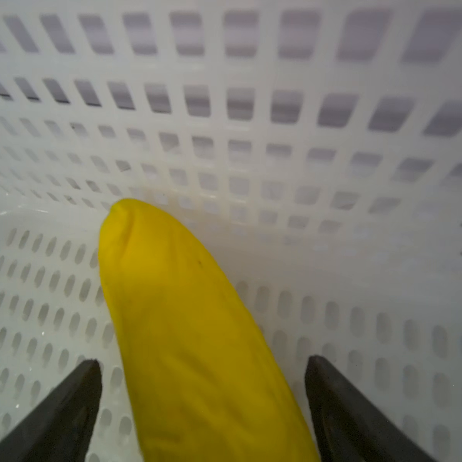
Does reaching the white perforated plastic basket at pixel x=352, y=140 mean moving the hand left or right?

right

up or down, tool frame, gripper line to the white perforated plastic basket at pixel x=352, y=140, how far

0.076 meters up

